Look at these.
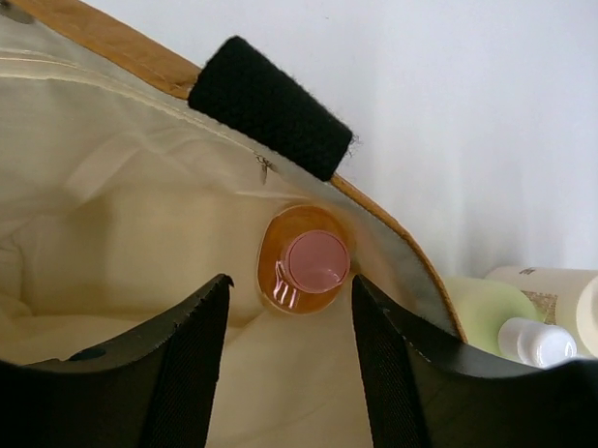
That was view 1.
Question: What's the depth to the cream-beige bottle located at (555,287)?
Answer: From where the picture was taken, the cream-beige bottle located at (555,287) is about 30.5 cm away.

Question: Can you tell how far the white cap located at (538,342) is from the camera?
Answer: The z-distance from the camera to the white cap located at (538,342) is 23.0 cm.

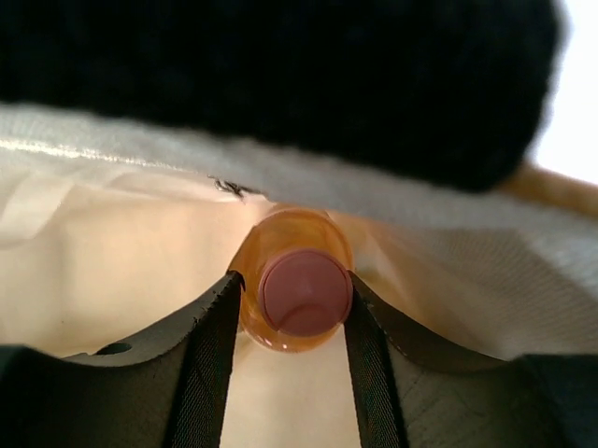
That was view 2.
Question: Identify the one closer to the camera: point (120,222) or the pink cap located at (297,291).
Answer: Between point (120,222) and the pink cap located at (297,291), the one more in the foreground is the pink cap located at (297,291).

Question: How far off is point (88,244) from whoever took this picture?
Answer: Point (88,244) lies at roughly 28.3 cm from the camera.

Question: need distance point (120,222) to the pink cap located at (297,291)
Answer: The pink cap located at (297,291) lies at a distance from point (120,222) of about 21.8 cm.

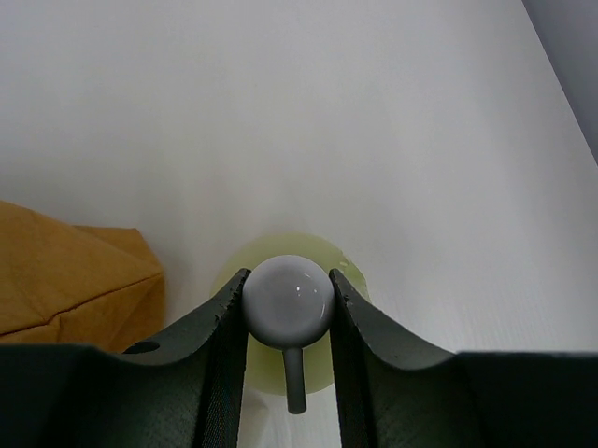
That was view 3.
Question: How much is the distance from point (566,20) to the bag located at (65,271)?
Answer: From point (566,20) to the bag located at (65,271) it is 47.0 cm.

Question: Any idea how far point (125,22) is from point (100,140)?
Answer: The vector from point (125,22) to point (100,140) has a length of 12.7 cm.

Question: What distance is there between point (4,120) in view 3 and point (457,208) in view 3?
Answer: Straight-line distance, point (4,120) in view 3 to point (457,208) in view 3: 39.7 cm.

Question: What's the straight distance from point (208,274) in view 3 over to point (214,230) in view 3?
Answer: Measured in 3D, the distance from point (208,274) in view 3 to point (214,230) in view 3 is 3.5 cm.

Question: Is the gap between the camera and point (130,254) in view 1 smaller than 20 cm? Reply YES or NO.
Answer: NO

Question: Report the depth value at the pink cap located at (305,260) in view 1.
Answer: The pink cap located at (305,260) in view 1 appears at a camera distance of 17.8 cm.

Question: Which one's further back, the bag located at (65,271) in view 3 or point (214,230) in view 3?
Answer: Comparing how far the bag located at (65,271) in view 3 and point (214,230) in view 3 are from the camera, the farther is point (214,230) in view 3.

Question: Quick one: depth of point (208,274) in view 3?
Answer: As far as I can tell, point (208,274) in view 3 is 28.4 cm from the camera.

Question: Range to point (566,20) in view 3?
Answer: Point (566,20) in view 3 appears at a camera distance of 35.2 cm.

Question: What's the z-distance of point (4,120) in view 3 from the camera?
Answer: Point (4,120) in view 3 lies at roughly 31.8 cm from the camera.

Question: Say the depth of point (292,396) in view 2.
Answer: Seen from the camera, point (292,396) in view 2 lies at a depth of 24.4 cm.

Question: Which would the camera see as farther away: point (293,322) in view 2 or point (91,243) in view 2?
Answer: Comparing point (91,243) in view 2 and point (293,322) in view 2, the more distant object is point (91,243) in view 2.

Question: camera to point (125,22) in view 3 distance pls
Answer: Point (125,22) in view 3 appears at a camera distance of 34.8 cm.

